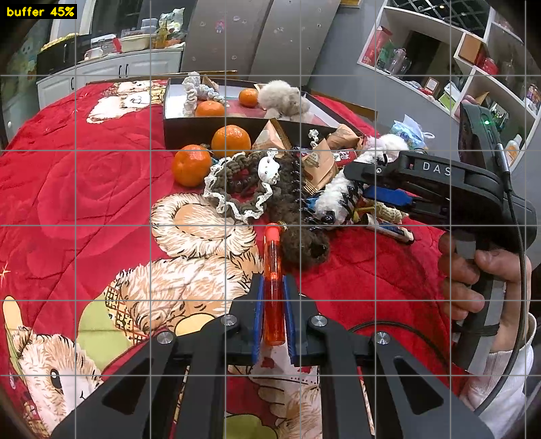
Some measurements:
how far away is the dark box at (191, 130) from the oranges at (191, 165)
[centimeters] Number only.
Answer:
6.6
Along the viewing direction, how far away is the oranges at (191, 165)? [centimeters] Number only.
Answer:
16.1
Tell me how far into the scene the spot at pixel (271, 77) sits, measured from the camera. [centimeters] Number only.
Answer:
114.2
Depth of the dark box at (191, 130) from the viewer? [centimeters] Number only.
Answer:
19.6
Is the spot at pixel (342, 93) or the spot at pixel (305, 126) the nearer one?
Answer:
spot at pixel (305, 126)
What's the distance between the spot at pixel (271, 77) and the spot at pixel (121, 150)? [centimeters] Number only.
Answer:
134.1
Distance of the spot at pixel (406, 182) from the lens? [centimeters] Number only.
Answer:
13.5
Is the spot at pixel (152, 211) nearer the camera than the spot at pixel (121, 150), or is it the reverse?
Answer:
spot at pixel (152, 211)
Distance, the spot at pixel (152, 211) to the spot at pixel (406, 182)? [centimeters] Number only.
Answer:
20.3
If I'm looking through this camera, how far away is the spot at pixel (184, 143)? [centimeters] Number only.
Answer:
20.5
